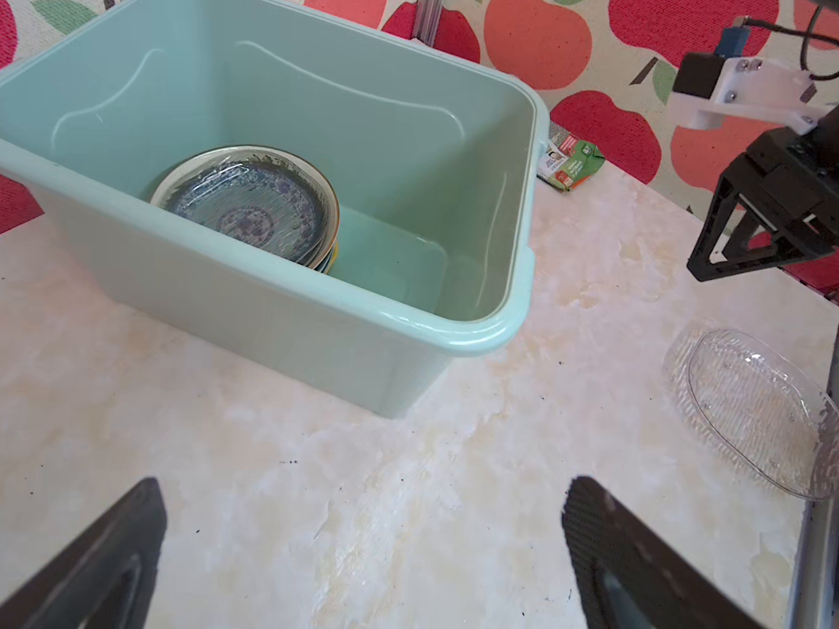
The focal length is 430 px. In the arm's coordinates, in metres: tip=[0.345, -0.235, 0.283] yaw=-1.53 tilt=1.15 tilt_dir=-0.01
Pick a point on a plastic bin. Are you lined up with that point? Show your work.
Plastic bin: at (207, 64)
Going straight down, the gripper lands at: (325, 587)
Error right in the picture: about -0.141 m
Error up in the picture: about 0.395 m
Picture right, in the arm's axes = (cos(yaw), sin(yaw)) = (cos(-1.53), sin(-1.53)) = (0.041, -0.999)
Picture up, in the arm's axes = (-sin(yaw), cos(yaw)) = (0.999, 0.041)
Move = error right * picture right + error up * picture up = -0.141 * (0.041, -0.999) + 0.395 * (0.999, 0.041) = (0.389, 0.157) m
New position = tip + move = (0.345, -0.235) + (0.389, 0.157) = (0.734, -0.078) m
Distance to move = sqrt(0.389^2 + 0.157^2) = 0.419 m
Lined up (within 0.02 m)? 0.419 >= 0.02, so no
